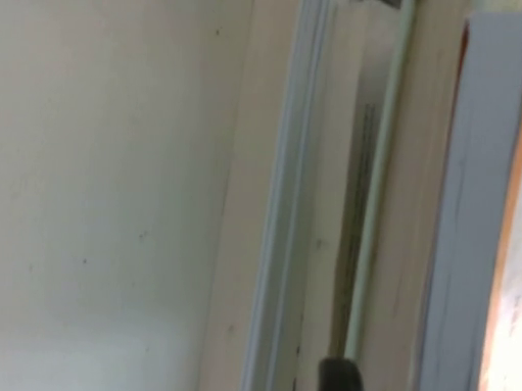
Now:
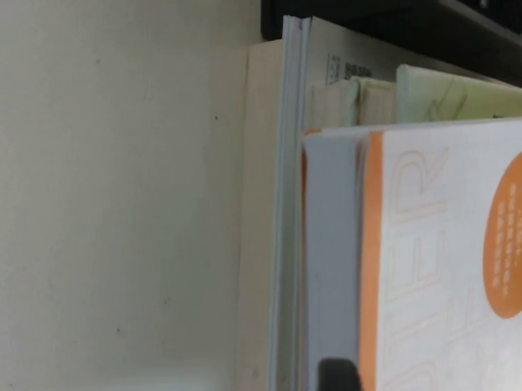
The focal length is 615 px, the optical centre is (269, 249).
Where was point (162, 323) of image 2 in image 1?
[133, 260]
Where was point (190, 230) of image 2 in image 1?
[175, 157]
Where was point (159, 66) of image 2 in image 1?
out of view
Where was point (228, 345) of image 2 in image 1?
[202, 297]
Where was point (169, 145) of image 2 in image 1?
[162, 52]
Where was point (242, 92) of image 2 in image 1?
[248, 9]
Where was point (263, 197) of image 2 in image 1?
[261, 131]
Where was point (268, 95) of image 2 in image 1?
[279, 14]
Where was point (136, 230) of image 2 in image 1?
[114, 145]
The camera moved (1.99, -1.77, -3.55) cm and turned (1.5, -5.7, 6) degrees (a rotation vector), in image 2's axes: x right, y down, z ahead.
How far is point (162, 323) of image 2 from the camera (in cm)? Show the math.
Same point in image 1: (133, 260)
Lens distortion: small
With the camera's turn undone = (133, 260) rotated by (-1.5, 5.7, -6) degrees = (198, 287)
Parallax in x = 198 − 162 = 36 px
Pixels from centre = 198 − 269 = -71 px
Depth = (focal length × move right − pixels from centre × move ahead) / parallax = (615 × 1.99 − (-71) × (-3.55)) / 36 = (1223.85 − 252.05) / 36 = 971.8 / 36 = 27.0 cm
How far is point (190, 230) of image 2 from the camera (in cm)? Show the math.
Same point in image 1: (175, 157)
Lens distortion: small
With the camera's turn undone = (175, 157) rotated by (-1.5, 5.7, -6) degrees = (229, 181)
Parallax in y = 181 − 230 = -49 px
Pixels from centre = 181 − 249 = -68 px
Depth = (focal length × move down − pixels from centre × move ahead) / parallax = (615 × (-1.77) − (-68) × (-3.55)) / (-49) = (-1088.55 − 241.4) / (-49) = -1329.95 / (-49) = 27.1 cm
